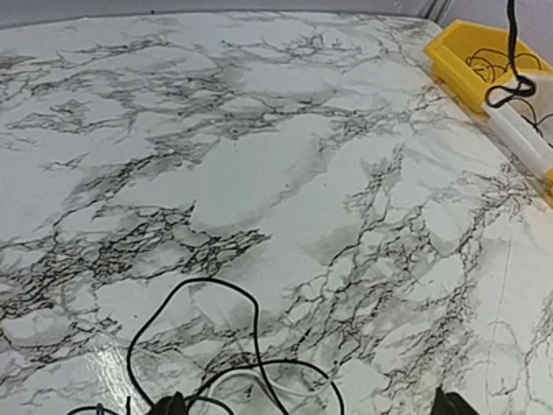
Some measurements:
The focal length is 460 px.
The spot at pixel (146, 190) lies at roughly 31.7 cm from the camera.
The spot at pixel (545, 396) lies at roughly 28.5 cm from the camera.
The spot at pixel (494, 12) lies at roughly 71.0 cm from the camera.
